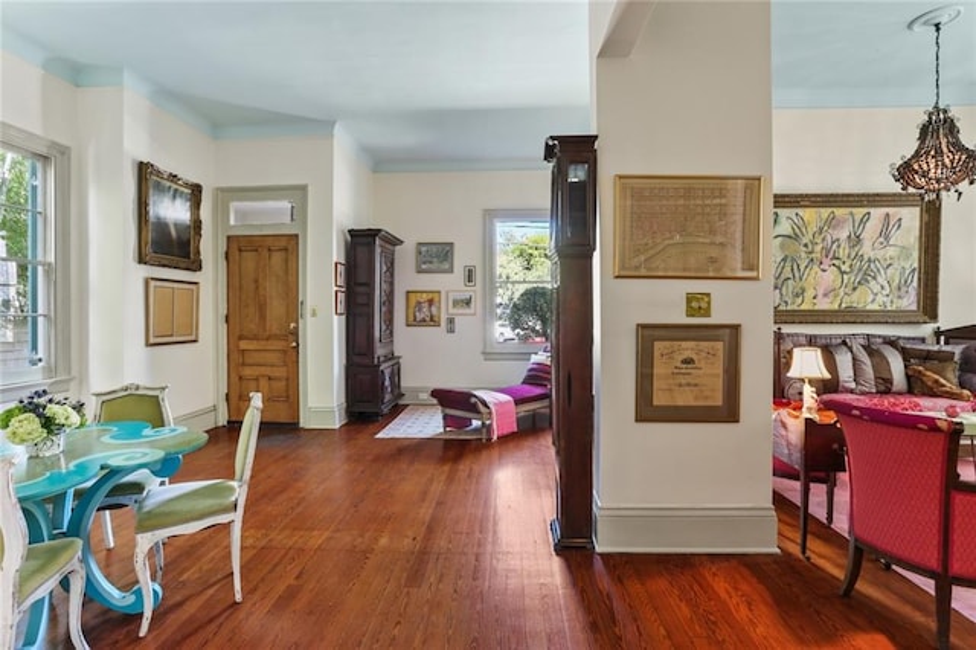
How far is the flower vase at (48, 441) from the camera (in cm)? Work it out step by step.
Edge pixels: (27, 443), (64, 443)
Actual span ≈ 15.5 cm
Span in pixels = 64 - 27 = 37 px
Focal length ≈ 510 px
Distance from the camera = focal length × actual span / span in pixels = 510 × 15.5 / 37 = 213.6 cm
